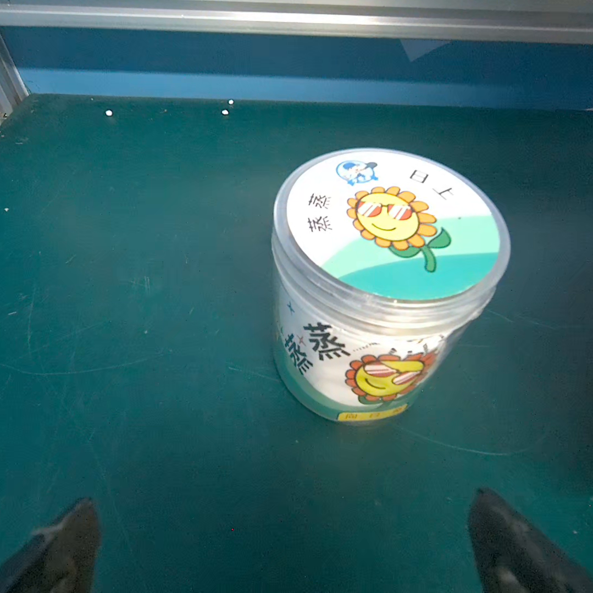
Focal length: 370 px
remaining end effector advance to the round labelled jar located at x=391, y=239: 53 mm
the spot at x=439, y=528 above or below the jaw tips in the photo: below
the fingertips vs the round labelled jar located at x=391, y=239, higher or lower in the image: lower
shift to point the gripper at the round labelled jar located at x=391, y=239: 37 mm to the right / 48 mm up
